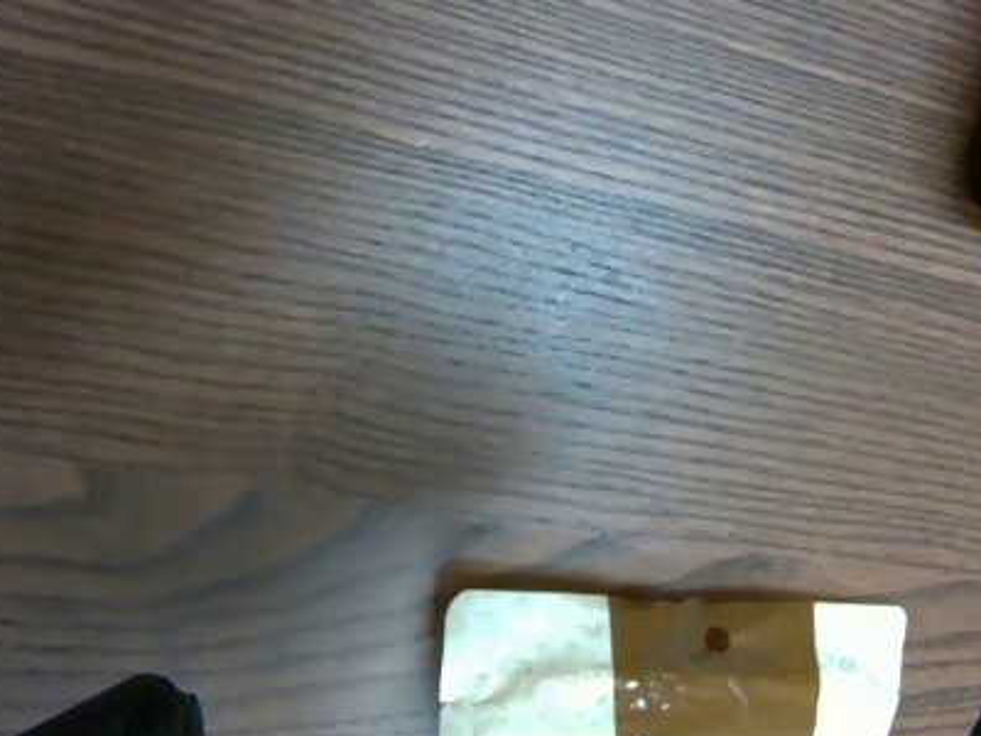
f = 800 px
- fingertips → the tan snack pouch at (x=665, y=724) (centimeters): 12.0
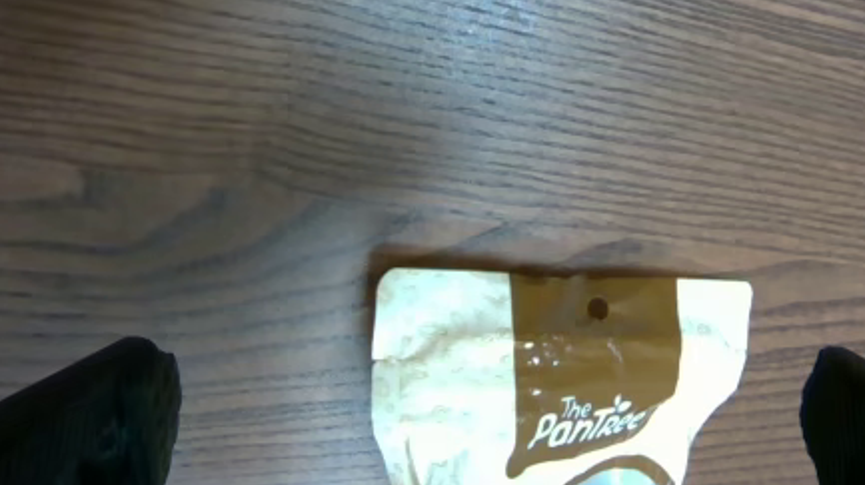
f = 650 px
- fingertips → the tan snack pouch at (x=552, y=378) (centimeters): 11.9
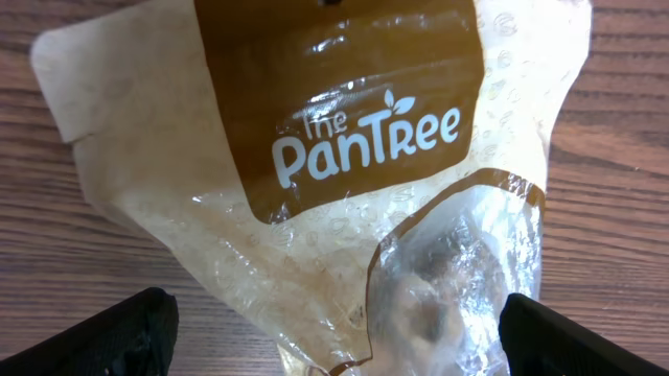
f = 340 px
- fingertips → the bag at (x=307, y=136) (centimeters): 5.3
